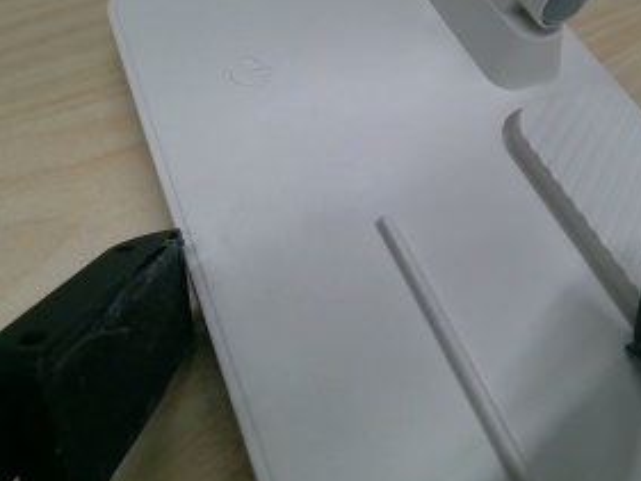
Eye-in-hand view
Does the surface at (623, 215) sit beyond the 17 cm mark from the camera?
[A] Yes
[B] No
B
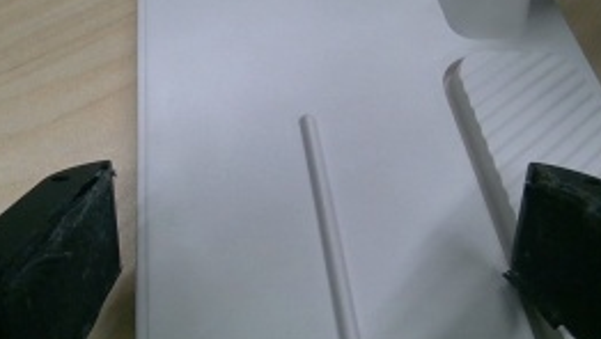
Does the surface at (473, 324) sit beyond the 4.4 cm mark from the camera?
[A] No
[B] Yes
B
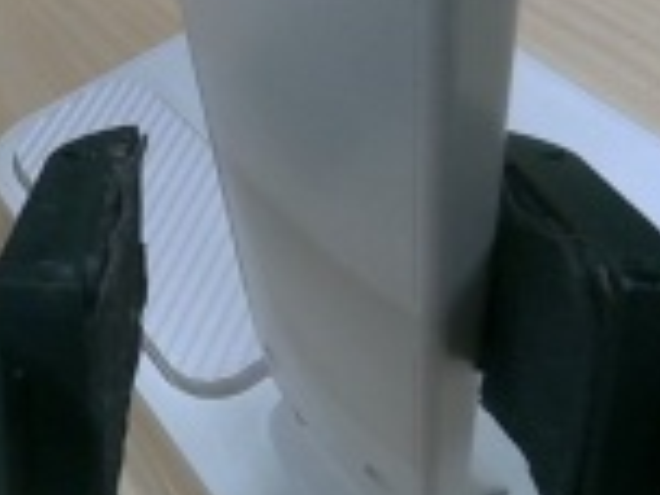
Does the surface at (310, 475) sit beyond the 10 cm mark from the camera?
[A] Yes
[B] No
A
